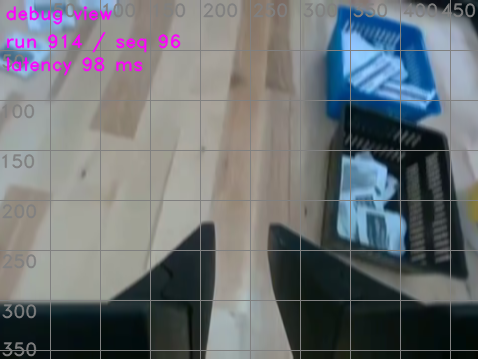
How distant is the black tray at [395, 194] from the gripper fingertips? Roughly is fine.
Approx. 29 cm
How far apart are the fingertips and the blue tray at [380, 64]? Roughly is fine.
Approx. 37 cm
